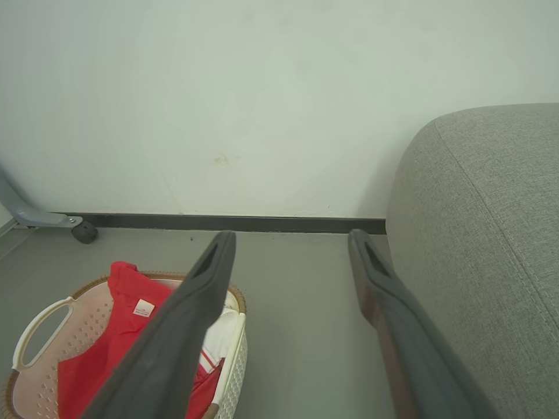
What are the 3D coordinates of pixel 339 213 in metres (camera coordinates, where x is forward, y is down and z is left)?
(0.671, 0.010, -0.143)

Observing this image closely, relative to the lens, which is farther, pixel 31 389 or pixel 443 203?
pixel 31 389

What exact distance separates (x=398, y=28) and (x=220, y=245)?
0.483 meters

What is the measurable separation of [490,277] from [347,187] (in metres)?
0.426

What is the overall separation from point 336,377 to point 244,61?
561 millimetres

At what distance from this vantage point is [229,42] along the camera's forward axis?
50.4 centimetres

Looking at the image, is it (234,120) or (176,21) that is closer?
(176,21)

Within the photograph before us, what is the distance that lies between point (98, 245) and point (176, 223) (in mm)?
221

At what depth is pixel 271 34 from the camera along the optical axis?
482mm

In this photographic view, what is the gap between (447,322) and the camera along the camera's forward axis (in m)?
0.248

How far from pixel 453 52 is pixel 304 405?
1.970 feet

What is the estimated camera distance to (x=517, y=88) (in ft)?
1.429

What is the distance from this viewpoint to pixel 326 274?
0.610 meters

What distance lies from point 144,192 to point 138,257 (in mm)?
166

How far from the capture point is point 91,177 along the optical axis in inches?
29.78

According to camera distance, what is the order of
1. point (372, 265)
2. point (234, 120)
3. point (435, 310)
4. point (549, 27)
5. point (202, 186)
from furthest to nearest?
point (202, 186), point (234, 120), point (549, 27), point (435, 310), point (372, 265)

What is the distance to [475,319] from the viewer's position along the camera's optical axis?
0.210m

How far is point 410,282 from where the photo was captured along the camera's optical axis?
36.2cm

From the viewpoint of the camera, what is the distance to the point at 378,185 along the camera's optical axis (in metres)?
0.603

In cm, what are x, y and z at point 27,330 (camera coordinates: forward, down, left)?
(39.8, 16.9, 35.3)

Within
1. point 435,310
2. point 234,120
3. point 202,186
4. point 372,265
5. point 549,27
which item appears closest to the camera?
point 372,265

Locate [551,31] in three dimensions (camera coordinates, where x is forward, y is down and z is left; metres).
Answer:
(0.382, -0.263, -0.395)

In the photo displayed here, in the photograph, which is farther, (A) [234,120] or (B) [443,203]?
(A) [234,120]
